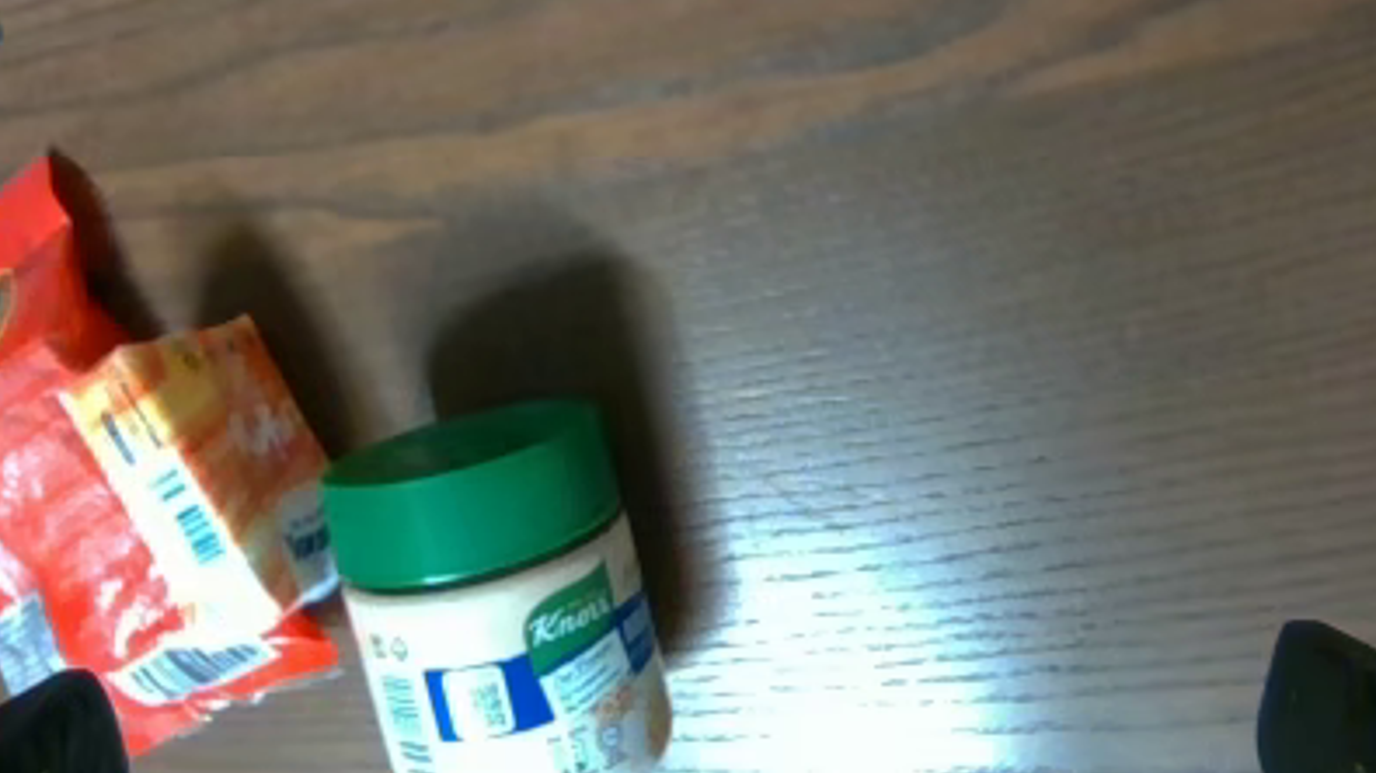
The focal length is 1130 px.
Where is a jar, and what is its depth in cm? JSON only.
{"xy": [475, 513], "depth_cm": 23.1}
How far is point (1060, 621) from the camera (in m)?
0.26
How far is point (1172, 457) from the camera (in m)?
0.25
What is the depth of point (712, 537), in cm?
28.3
